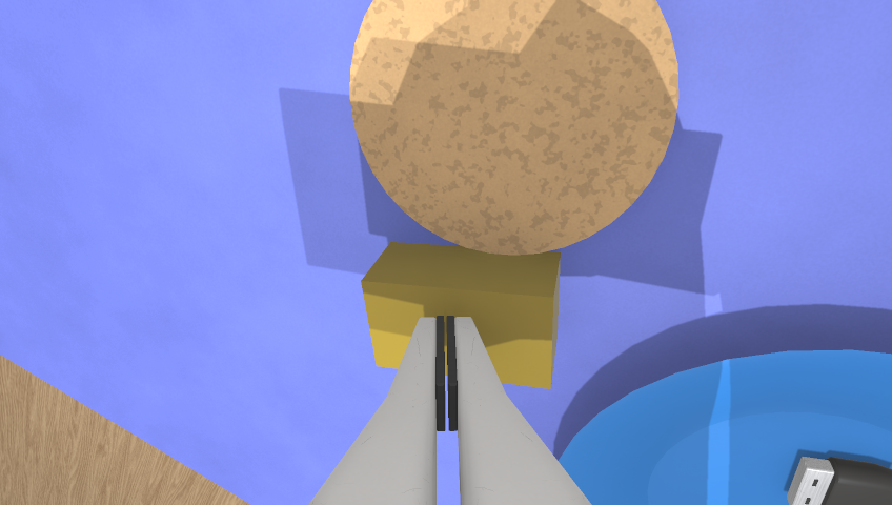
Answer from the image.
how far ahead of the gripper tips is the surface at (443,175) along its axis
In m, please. 0.022 m
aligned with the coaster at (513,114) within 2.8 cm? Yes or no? no
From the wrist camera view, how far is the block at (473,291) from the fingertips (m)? 0.018 m
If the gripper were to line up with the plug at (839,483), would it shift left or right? right
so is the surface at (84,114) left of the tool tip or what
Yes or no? yes
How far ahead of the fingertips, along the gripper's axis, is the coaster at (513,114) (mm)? 15 mm
